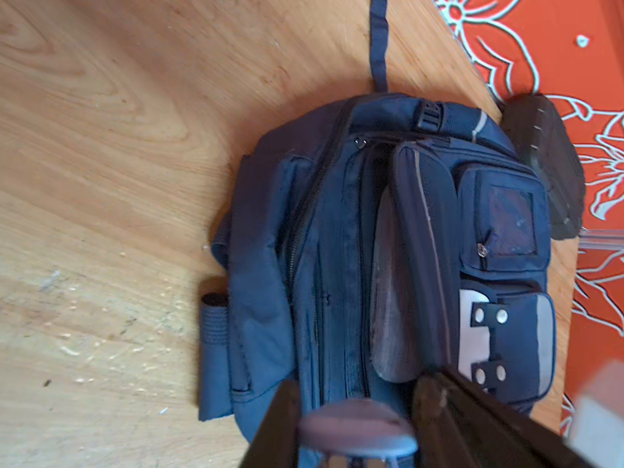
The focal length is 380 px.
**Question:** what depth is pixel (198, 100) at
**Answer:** About 0.274 m

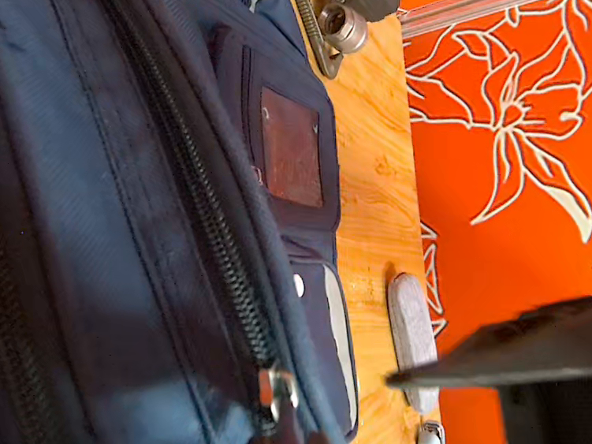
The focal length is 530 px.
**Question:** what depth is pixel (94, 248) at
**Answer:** About 0.130 m

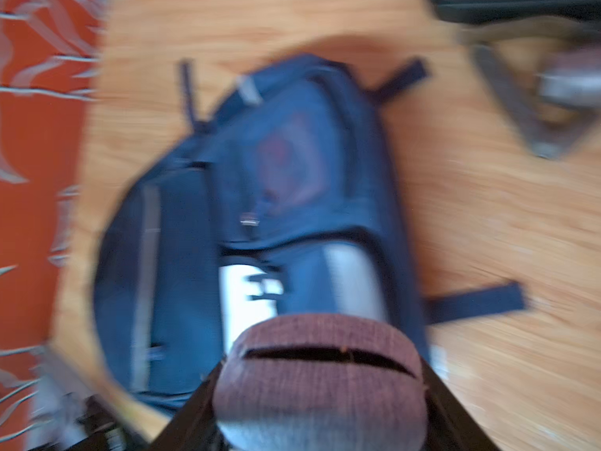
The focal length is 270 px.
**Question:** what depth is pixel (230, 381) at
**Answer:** About 0.068 m

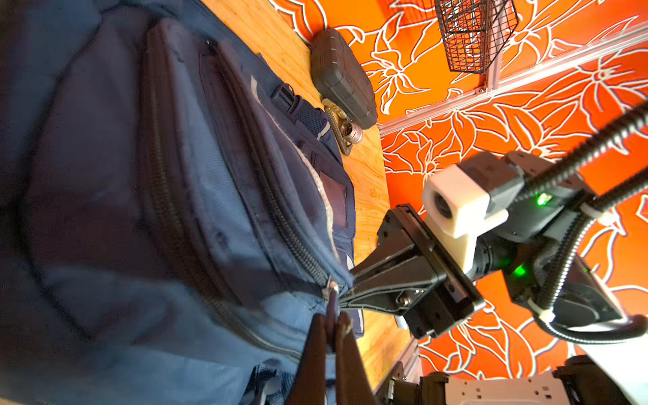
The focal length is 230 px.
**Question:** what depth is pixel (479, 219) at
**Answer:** About 0.140 m

